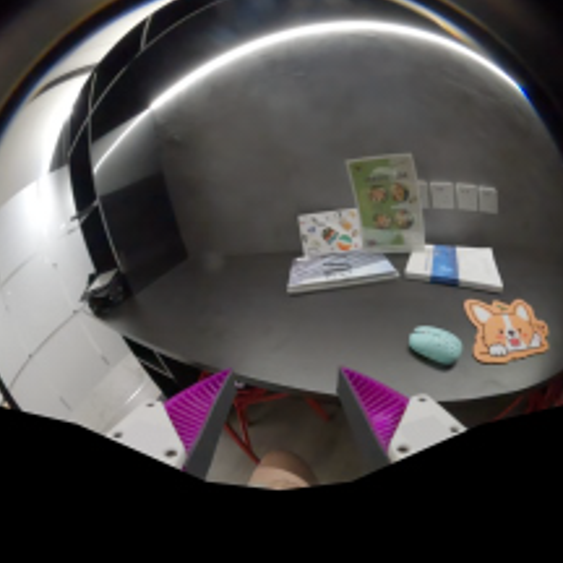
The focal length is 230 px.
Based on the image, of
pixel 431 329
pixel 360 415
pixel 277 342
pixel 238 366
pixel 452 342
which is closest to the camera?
pixel 360 415

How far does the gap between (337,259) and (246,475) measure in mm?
1244

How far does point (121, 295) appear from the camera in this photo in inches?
32.57

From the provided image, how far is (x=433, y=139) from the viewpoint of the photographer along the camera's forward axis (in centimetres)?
50.2

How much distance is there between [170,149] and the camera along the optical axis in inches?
36.08

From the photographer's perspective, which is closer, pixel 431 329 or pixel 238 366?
pixel 431 329

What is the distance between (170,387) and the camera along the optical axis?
1483 millimetres

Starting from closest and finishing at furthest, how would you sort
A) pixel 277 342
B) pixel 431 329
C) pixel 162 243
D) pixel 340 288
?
pixel 431 329, pixel 277 342, pixel 340 288, pixel 162 243

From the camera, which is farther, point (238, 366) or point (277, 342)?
point (277, 342)

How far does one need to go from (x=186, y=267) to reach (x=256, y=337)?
0.746m

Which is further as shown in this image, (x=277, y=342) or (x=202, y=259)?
(x=202, y=259)

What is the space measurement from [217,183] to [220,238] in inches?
10.28

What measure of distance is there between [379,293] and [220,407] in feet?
1.619

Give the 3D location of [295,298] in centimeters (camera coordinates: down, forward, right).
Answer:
(4.3, 58.6, 3.7)

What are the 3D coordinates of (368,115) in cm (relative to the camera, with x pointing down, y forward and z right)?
(-55.0, 56.3, 29.1)

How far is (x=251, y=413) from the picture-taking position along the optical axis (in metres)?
1.357

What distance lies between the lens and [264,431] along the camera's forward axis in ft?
3.949

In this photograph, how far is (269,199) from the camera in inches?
33.69

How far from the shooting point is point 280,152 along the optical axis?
29.50 inches

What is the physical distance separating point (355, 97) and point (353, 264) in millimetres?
583

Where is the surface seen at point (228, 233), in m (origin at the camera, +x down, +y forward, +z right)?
(-0.221, 1.007, -0.243)

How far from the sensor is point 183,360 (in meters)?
0.466

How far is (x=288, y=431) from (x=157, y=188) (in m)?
1.562
